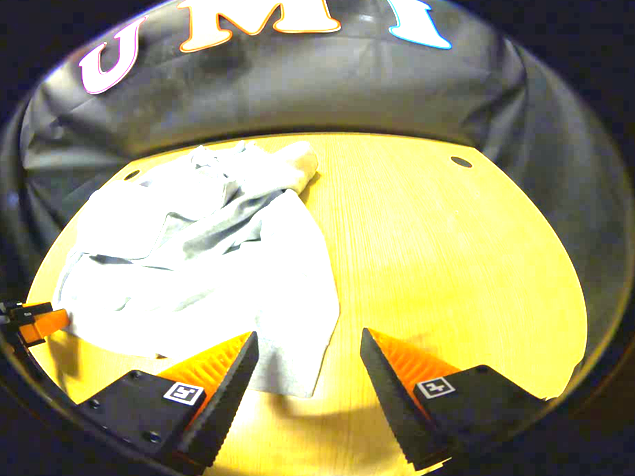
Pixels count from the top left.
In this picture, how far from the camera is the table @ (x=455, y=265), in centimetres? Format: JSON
{"result_cm": 21.6}

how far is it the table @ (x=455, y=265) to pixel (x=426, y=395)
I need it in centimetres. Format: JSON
{"result_cm": 19.9}

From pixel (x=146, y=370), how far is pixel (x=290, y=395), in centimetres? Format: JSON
{"result_cm": 14.1}

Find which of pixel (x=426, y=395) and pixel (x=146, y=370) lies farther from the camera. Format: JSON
{"result": "pixel (x=146, y=370)"}

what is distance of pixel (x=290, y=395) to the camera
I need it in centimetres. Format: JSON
{"result_cm": 12.8}

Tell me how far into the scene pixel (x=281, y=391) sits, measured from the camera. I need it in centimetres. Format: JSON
{"result_cm": 12.7}

